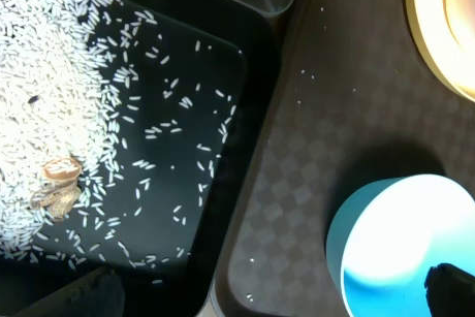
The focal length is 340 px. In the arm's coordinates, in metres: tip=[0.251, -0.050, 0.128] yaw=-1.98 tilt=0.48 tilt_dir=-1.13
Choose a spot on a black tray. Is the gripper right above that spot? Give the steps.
Black tray: pixel (239, 112)
Where the gripper would land: (202, 195)
Offset right in the picture: about 0.024 m
Offset up in the picture: about 0.055 m
Picture right, in the arm's axes = (cos(yaw), sin(yaw)) = (cos(-1.98), sin(-1.98)) = (-0.398, -0.917)
Picture up, in the arm's axes = (-sin(yaw), cos(yaw)) = (0.917, -0.398)
Move = offset right * picture right + offset up * picture up = 0.024 * (-0.398, -0.917) + 0.055 * (0.917, -0.398) = (0.041, -0.044) m
New position = tip + move = (0.251, -0.050) + (0.041, -0.044) = (0.292, -0.094) m
Distance to move = sqrt(0.041^2 + (-0.044)^2) = 0.060 m
Lined up (within 0.02 m)? 0.060 >= 0.02, so no
